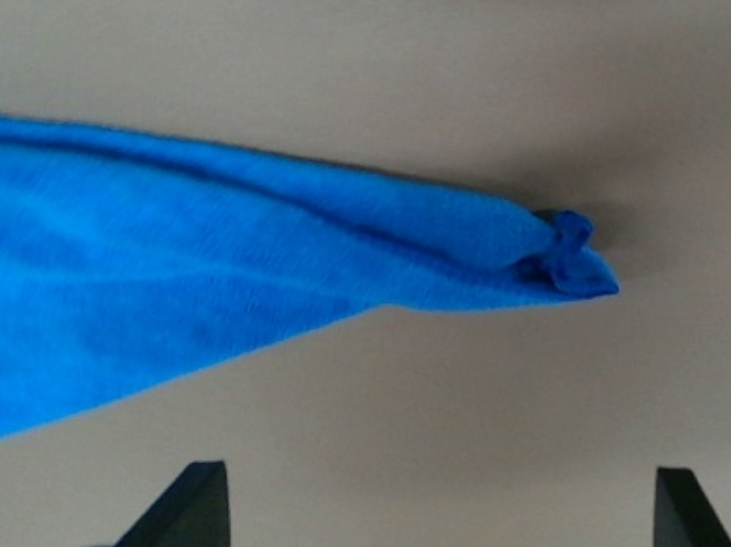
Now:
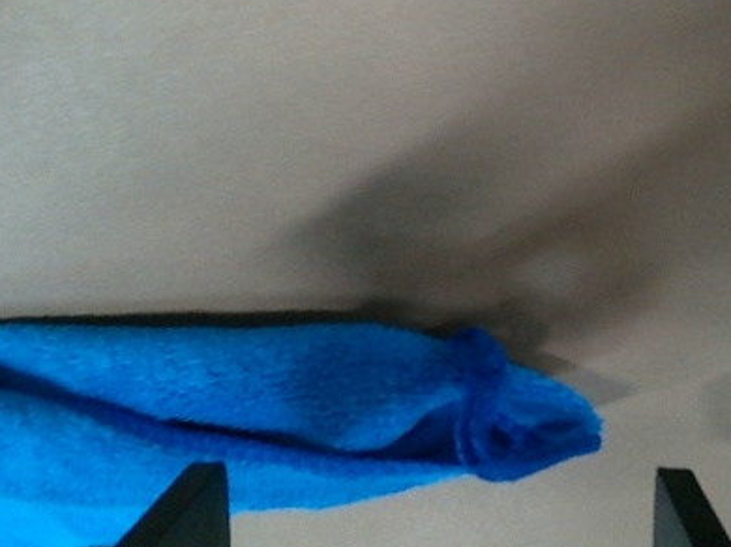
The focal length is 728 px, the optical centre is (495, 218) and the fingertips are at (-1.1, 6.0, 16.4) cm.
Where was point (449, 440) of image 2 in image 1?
[546, 273]
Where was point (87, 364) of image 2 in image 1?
[299, 178]
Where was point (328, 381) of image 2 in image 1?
[480, 221]
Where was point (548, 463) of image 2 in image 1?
[589, 297]
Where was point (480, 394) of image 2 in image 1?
[574, 245]
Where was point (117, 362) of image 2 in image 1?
[327, 181]
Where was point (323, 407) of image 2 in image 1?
[471, 236]
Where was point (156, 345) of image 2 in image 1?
[361, 177]
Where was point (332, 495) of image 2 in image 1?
[447, 298]
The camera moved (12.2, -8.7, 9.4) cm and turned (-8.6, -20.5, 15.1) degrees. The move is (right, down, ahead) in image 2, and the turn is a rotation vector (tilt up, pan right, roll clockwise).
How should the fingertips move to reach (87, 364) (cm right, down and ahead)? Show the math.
Match in image 1: (299, 178)
Lens distortion: small
Corrected for the turn = (299, 178) rotated by (8.6, 20.5, -15.1) degrees = (543, 88)
Disparity in x = 543 - 87 = 456 px
Pixels from centre = 543 - 495 = 48 px
Depth = (focal length * move right - pixels from centre * move ahead) / disparity = (728 * 12.2 - 48 * 9.4) / 456 = (8881.6 - 451.2) / 456 = 8430.4 / 456 = 18.5 cm
Right of the camera ~ -10.5 cm
Down from the camera ~ 3.8 cm
From the fingertips = (right, down, depth) - fingertips = (-10.5, 3.8, 18.5) - (-1.1, 6.0, 16.4) = (-9.4, -2.2, 2.1) cm
Between the fingers? no
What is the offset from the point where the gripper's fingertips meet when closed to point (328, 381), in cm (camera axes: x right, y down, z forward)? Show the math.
Match in image 1: (480, 221)
Lens distortion: small
Corrected for the turn = (480, 221) rotated by (8.6, 20.5, -15.1) degrees = (735, 76)
Disparity in x = 735 - 328 = 407 px
Pixels from centre = 735 - 495 = 240 px
Depth = (focal length * move right - pixels from centre * move ahead) / disparity = (728 * 12.2 - 240 * 9.4) / 407 = (8881.6 - 2256) / 407 = 6625.6 / 407 = 16.3 cm
Right of the camera = (x - centre x) * depth / focal length = (328 - 495) * 16.3 / 728 = -3.7 cm
Down from the camera = (y - centre y) * depth / focal length = (381 - 218) * 16.3 / 728 = 3.6 cm
From the fingertips = (right, down, depth) - fingertips = (-3.7, 3.6, 16.3) - (-1.1, 6.0, 16.4) = (-2.6, -2.4, -0.1) cm
Between the fingers? no
